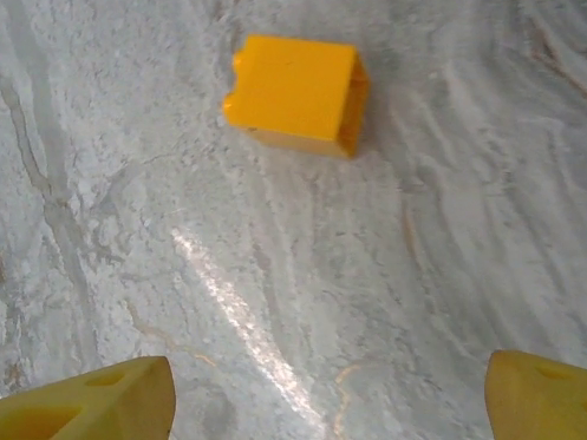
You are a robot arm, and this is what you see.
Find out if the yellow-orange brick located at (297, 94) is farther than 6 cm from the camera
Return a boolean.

true

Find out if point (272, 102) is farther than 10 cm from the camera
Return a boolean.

true

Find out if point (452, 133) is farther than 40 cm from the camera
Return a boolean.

false

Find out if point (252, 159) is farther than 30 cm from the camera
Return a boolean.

false

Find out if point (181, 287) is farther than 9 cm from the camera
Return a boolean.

true

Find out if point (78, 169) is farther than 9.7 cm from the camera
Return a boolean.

true

